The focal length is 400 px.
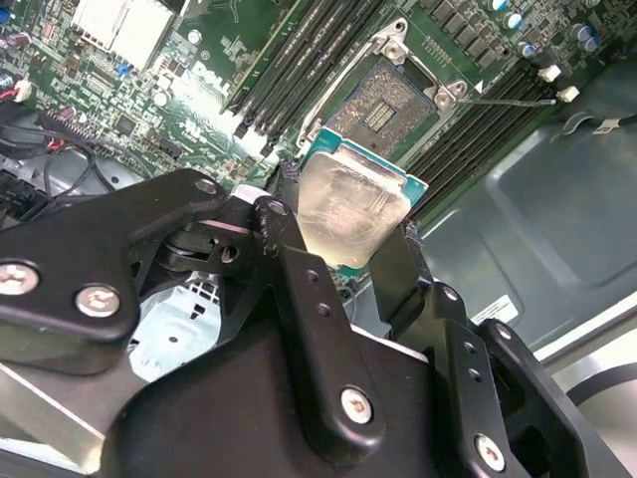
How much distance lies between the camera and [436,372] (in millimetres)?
87

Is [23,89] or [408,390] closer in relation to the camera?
[408,390]

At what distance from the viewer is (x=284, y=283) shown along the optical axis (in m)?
0.082

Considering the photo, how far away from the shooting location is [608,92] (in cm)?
23.9

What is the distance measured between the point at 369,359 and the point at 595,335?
0.143 m

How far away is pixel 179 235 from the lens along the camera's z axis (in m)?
0.098

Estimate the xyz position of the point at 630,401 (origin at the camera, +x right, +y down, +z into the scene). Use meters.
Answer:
(0.236, 0.124, 0.294)

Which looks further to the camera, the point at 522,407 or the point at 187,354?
the point at 187,354

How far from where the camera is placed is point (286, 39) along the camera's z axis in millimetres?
236

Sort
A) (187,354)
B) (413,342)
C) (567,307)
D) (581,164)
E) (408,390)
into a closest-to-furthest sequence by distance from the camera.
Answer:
1. (408,390)
2. (413,342)
3. (567,307)
4. (581,164)
5. (187,354)

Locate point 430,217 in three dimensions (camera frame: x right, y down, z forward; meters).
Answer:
(0.089, -0.015, 0.308)

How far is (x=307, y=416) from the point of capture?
2.42 inches

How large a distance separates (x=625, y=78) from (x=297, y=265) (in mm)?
259

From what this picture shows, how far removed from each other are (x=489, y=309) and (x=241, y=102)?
0.198 metres

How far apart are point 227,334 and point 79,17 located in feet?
0.749

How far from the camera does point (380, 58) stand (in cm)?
24.2

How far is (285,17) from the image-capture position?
232 mm

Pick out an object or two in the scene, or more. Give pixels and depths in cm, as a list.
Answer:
- tilted landing may bend pins (383, 109): 26.0 cm
